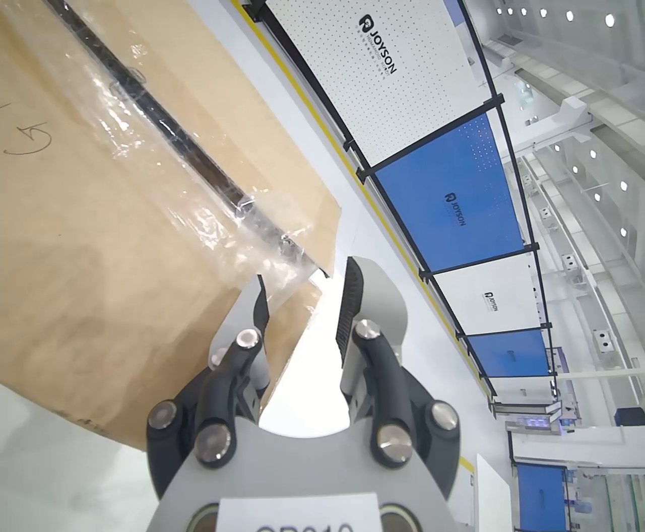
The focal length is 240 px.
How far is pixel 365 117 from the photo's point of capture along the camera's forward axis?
1.990 meters

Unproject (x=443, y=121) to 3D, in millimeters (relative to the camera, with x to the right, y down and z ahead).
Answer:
(1018, -1174, 1854)

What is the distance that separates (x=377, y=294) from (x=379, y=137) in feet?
7.733

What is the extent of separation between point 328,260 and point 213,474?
0.488ft

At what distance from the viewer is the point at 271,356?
5.58 inches

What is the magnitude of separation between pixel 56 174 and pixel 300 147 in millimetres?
1771

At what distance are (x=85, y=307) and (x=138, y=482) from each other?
0.224m

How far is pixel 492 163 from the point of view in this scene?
1.967 meters

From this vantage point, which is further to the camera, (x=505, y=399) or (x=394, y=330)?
(x=505, y=399)

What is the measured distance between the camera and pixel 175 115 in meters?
0.130

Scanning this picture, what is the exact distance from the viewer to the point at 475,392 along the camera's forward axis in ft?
11.202

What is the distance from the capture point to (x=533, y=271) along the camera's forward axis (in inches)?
100.73

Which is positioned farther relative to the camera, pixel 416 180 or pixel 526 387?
pixel 526 387

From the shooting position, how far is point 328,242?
203mm

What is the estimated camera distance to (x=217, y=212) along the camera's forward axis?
13.8 centimetres

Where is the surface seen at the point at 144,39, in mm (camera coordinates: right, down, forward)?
(-98, -133, 126)

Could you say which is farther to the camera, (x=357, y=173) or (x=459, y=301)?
(x=459, y=301)

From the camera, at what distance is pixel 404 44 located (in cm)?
157.3

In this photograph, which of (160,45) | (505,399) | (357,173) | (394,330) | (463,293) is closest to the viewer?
(394,330)

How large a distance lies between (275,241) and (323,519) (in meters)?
0.134

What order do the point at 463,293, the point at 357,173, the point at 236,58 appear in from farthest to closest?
the point at 463,293
the point at 357,173
the point at 236,58

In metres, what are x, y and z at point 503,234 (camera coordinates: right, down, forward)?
(1.900, -0.350, 2.386)

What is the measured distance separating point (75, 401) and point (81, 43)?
0.518 feet
